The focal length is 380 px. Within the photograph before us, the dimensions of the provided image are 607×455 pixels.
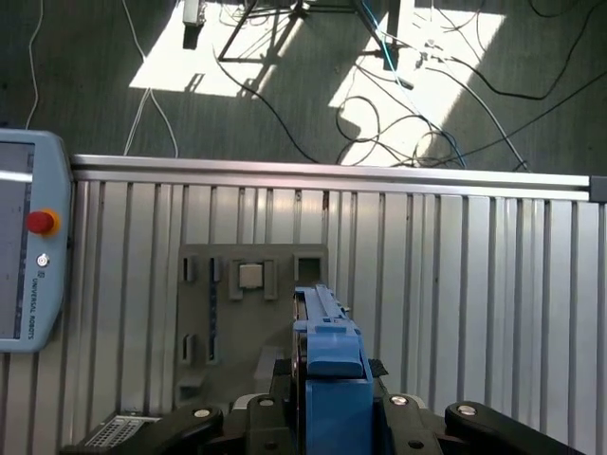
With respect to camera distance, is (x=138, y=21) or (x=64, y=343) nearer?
(x=64, y=343)

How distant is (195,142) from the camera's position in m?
1.378

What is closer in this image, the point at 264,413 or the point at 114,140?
the point at 264,413

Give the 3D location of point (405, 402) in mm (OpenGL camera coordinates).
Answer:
(32, -52, -115)

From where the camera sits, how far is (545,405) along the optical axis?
0.526m

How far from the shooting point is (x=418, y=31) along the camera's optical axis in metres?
1.394

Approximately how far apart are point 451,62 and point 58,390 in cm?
153.3

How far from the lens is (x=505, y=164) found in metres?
1.398

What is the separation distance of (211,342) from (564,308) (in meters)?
0.497

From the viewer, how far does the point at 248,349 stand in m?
0.515

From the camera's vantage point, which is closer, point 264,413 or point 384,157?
point 264,413

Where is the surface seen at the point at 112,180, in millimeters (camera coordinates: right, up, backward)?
(-270, 73, -535)

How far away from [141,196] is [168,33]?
1.128 metres

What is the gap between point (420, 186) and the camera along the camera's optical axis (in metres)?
0.537

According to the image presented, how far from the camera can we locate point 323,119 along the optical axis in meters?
1.389

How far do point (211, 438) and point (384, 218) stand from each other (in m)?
0.464

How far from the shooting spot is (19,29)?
4.586ft

